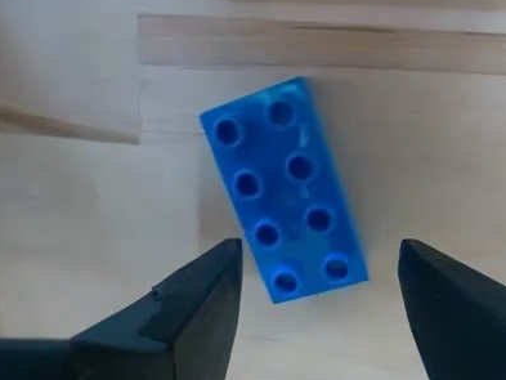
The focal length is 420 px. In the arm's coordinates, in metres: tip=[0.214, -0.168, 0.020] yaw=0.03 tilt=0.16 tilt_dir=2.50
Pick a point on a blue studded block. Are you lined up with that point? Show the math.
Blue studded block: pixel (283, 190)
Spot straight below the gripper: (329, 241)
Offset right in the picture ≈ -0.014 m
Offset up in the picture ≈ 0.015 m
Picture right, in the arm's axes = (cos(yaw), sin(yaw)) = (cos(0.03), sin(0.03)) = (1.000, 0.030)
Picture up, in the arm's axes = (-sin(yaw), cos(yaw)) = (-0.030, 1.000)
Move = offset right × picture right + offset up × picture up = -0.014 × (1.000, 0.030) + 0.015 × (-0.030, 1.000) = (-0.014, 0.015) m
New position = tip + move = (0.214, -0.168) + (-0.014, 0.015) = (0.200, -0.153) m
Length of the move = √((-0.014)² + 0.015²) = 0.021 m
Lined up (within 0.02 m)? 0.021 ≥ 0.02, so no
